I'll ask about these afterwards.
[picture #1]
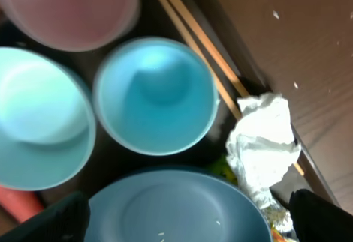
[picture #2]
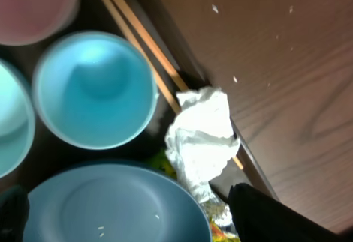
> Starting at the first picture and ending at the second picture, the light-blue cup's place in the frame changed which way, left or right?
Left.
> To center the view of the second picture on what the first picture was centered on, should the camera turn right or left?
Left.
